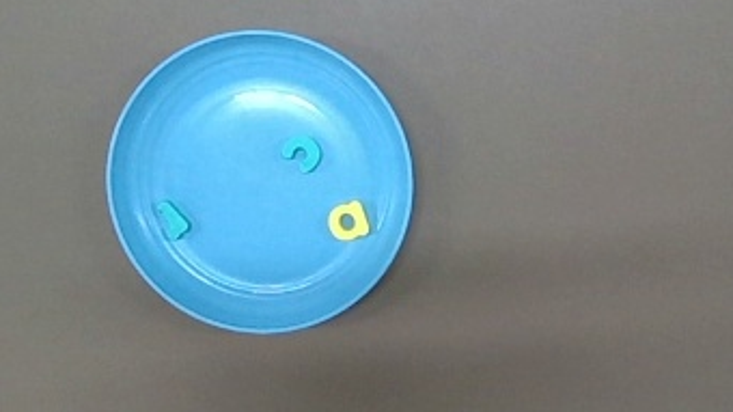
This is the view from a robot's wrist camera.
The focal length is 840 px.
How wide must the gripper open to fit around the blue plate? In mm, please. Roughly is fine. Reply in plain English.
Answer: That'd be about 199 mm.
